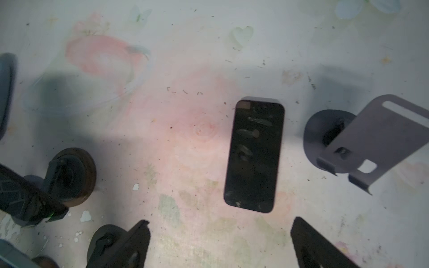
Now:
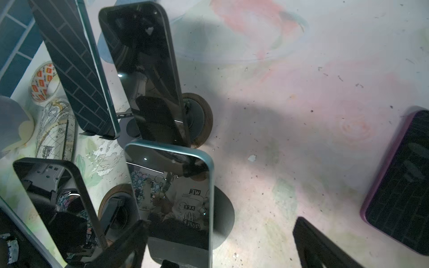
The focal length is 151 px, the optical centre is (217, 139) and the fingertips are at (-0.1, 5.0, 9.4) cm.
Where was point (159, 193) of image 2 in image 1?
out of view
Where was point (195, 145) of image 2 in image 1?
[83, 196]
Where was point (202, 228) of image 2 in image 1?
out of view
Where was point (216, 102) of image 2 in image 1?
[94, 147]
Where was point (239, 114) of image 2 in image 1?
[116, 152]
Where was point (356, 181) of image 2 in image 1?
[215, 173]
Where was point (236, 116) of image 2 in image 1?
[114, 154]
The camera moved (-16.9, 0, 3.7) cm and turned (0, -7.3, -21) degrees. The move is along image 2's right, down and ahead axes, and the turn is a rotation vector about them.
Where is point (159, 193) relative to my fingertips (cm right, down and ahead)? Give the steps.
In image 1: out of view, so can't triangulate
Estimated depth ≈ 12.3 cm
Right of the camera ≈ -4.7 cm
Down from the camera ≈ 4.1 cm
From the fingertips = (right, down, depth) − fingertips = (-4.7, 4.1, 12.3) − (-0.1, 5.0, 9.4) = (-4.6, -0.9, 2.9) cm
Between the fingers? no
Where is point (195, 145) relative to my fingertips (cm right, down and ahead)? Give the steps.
In image 1: (83, 196)
Lens distortion: small
Corrected for the turn = (83, 196) rotated by (0, 7.3, 21) degrees = (104, 147)
Parallax in x = 104 − 195 = -91 px
Pixels from centre = 104 − 217 = -113 px
Depth = (focal length × move right − pixels from centre × move ahead) / parallax = (151 × (-16.9) − (-113) × 3.7) / (-91) = (-2551.9 − (-418.1)) / (-91) = -2133.8 / (-91) = 23.4 cm
Right of the camera = (x − centre x) × depth / focal length = (195 − 217) × 23.4 / 151 = -3.4 cm
Down from the camera = (y − centre y) × depth / focal length = (145 − 139) × 23.4 / 151 = 0.9 cm
From the fingertips = (right, down, depth) − fingertips = (-3.4, 0.9, 23.4) − (-0.1, 5.0, 9.4) = (-3.3, -4.1, 14.0) cm
Between the fingers? no
